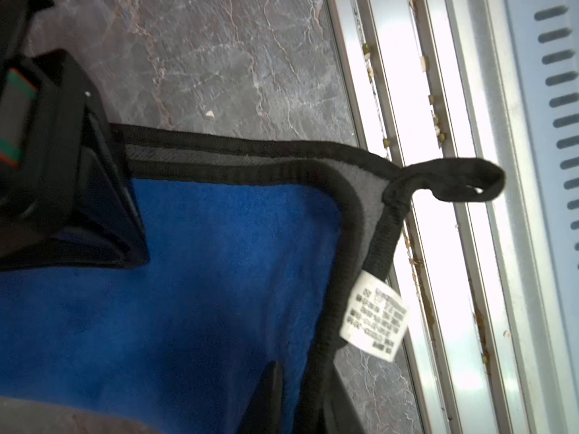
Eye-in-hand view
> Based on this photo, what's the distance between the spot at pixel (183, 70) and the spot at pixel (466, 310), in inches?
8.3
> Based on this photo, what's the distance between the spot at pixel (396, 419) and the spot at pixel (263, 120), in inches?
7.3
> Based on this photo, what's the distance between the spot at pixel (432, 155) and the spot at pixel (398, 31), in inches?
2.6
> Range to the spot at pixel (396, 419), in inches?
6.3
